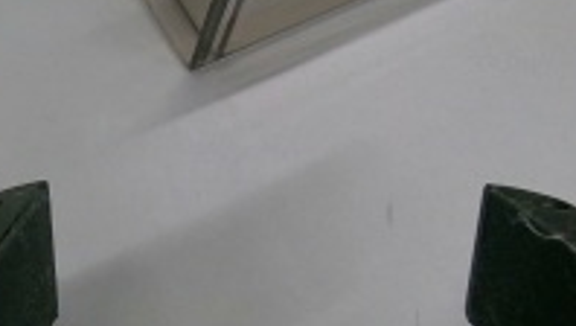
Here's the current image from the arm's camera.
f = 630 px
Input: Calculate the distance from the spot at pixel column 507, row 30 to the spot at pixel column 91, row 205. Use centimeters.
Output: 11.6 cm.
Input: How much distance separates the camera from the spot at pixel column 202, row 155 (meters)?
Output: 0.137 m.
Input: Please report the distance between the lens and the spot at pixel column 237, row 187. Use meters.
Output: 0.136 m.
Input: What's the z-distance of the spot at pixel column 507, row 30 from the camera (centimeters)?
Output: 17.6 cm.
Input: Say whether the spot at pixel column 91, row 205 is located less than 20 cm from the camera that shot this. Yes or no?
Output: Yes.
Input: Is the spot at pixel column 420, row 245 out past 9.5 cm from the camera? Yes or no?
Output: Yes.
